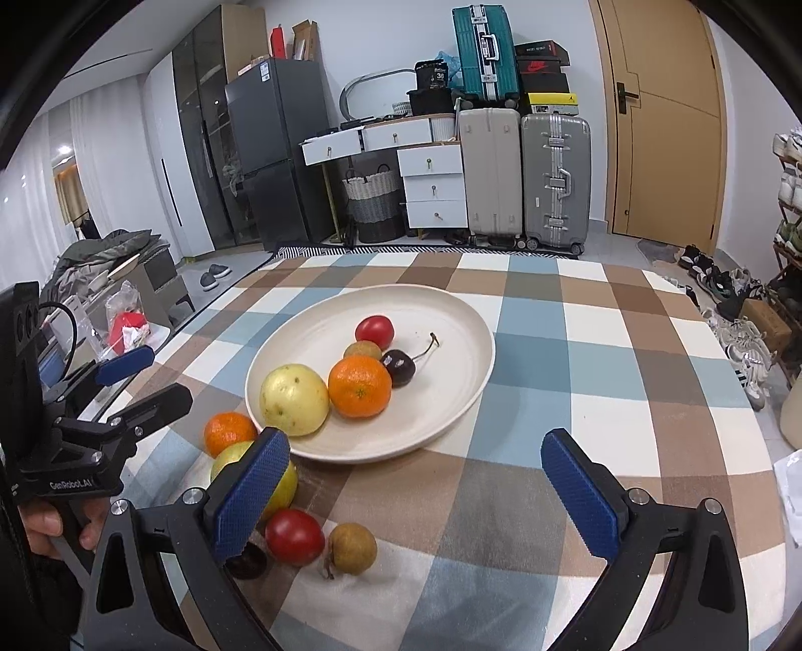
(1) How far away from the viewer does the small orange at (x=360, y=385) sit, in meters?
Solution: Approximately 0.187 m.
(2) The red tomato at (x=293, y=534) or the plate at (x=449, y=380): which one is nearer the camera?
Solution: The red tomato is nearer the lens.
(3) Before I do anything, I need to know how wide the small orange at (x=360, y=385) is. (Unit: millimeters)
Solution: I'd put it at 40 mm.
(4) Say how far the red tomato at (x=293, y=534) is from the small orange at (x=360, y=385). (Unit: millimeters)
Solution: It's about 98 mm.
